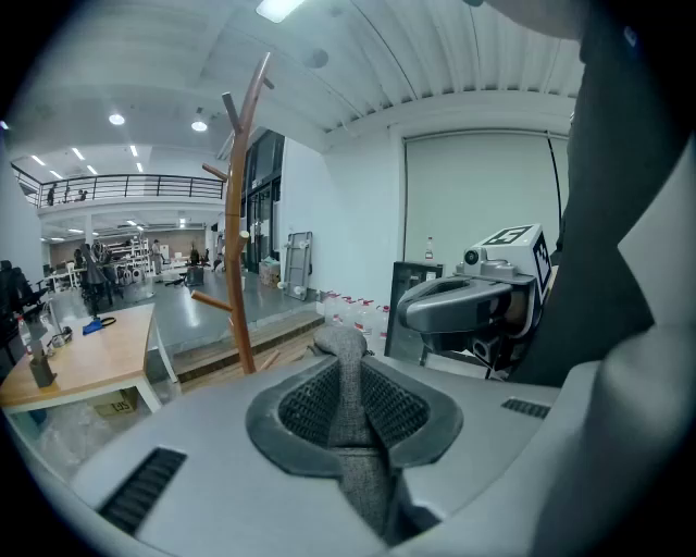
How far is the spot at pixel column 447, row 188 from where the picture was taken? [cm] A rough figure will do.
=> The camera is 158 cm from the spot at pixel column 447, row 188.
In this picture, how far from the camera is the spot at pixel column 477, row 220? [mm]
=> Roughly 1445 mm.
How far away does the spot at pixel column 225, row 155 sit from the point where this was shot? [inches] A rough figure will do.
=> I'd estimate 165 in.
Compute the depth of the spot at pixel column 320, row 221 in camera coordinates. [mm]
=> 2437 mm from the camera.
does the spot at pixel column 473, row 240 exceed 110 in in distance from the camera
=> no
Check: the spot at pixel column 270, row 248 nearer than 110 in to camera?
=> no
